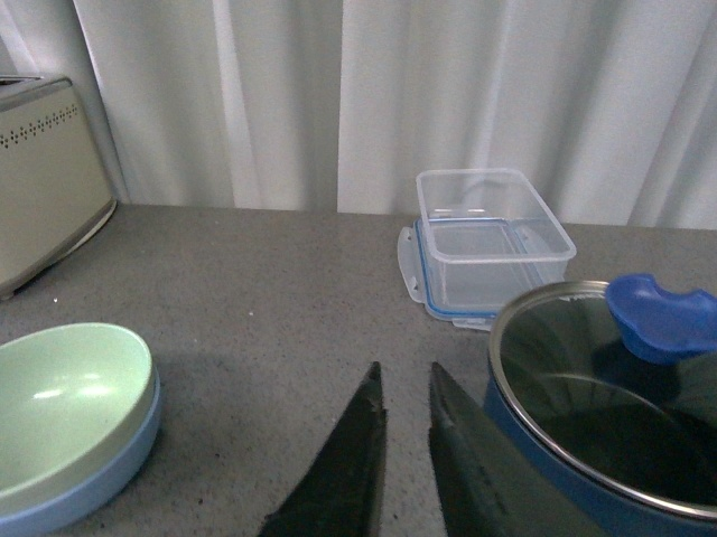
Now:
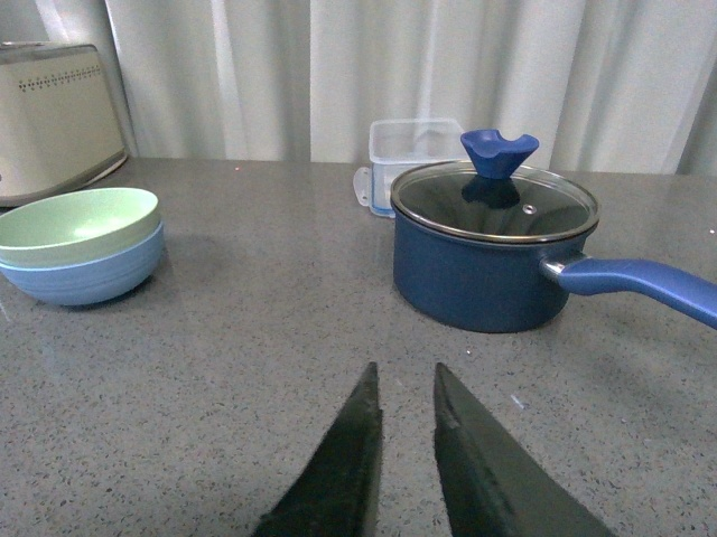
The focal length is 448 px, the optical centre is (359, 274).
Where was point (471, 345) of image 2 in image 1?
out of view
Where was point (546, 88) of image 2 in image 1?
[636, 133]
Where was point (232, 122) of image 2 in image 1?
[242, 166]
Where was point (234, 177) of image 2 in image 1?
[247, 239]
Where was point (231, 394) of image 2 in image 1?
out of view
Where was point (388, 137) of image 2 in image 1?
[434, 187]
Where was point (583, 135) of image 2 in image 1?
[671, 184]
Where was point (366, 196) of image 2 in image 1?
[419, 286]
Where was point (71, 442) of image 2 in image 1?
out of view
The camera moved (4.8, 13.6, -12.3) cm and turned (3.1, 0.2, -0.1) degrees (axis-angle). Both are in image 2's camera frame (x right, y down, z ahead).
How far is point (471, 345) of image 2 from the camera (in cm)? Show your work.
Same point in image 1: out of view, so can't triangulate
Depth ≈ 34.0 cm
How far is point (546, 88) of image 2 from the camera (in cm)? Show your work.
Same point in image 1: (636, 133)
Lens distortion: small
Without the rotation = (636, 133) rotated by (-3.1, -0.2, 0.1) degrees = (630, 160)
Parallax in x = 630 - 546 = 84 px
Pixels from centre = 630 - 359 = 271 px
Depth = (focal length · move right - pixels from centre · move ahead) / parallax = (448 · 4.8 - 271 · (-12.3)) / 84 = (2150.4 - (-3333.3)) / 84 = 5483.7 / 84 = 65.3 cm
